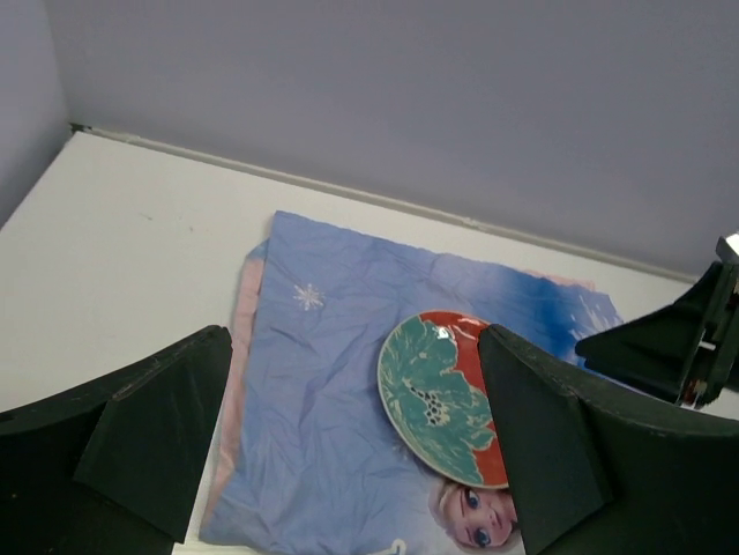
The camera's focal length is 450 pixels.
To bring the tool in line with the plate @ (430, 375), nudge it right.
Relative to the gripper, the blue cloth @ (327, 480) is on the left.
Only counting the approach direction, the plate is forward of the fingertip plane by sixteen centimetres.
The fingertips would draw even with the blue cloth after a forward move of four centimetres.
